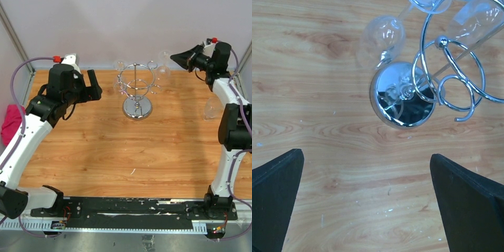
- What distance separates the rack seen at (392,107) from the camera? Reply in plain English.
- Its depth is about 45.7 centimetres.
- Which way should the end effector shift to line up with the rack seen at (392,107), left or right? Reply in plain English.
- Should be right.
